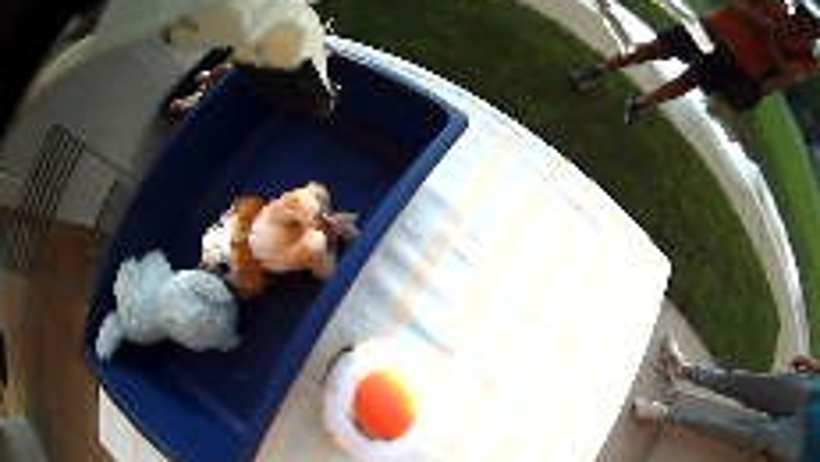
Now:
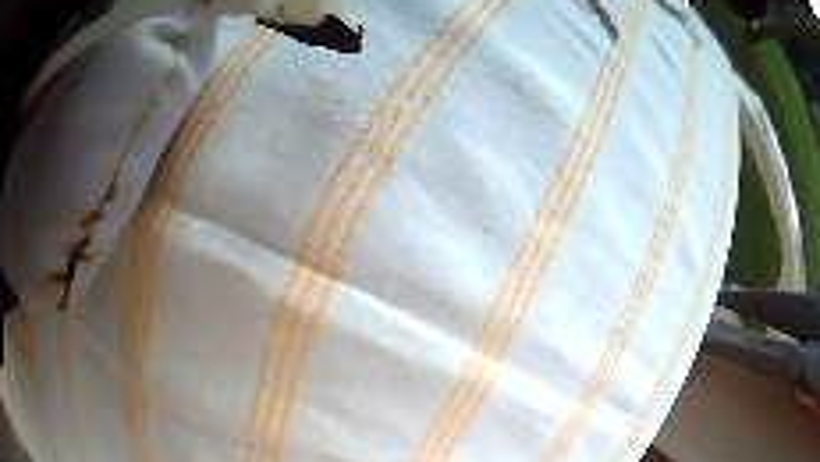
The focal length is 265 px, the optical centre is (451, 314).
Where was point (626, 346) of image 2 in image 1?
out of view
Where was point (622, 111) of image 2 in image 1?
[550, 386]
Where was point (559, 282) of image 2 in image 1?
[515, 449]
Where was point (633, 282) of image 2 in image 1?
[547, 445]
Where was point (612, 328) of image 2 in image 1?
[537, 460]
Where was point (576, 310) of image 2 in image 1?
[522, 456]
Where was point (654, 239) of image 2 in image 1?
[559, 428]
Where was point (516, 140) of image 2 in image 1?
[505, 412]
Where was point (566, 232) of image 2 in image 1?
[519, 435]
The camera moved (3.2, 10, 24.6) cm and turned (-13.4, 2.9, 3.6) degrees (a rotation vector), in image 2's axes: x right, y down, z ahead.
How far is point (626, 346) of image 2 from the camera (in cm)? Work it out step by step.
Match in image 1: out of view, so can't triangulate
Depth ≈ 11.8 cm
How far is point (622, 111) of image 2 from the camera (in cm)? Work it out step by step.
Match in image 1: (550, 386)
Lens distortion: too large to triangulate
Depth ≈ 8.9 cm
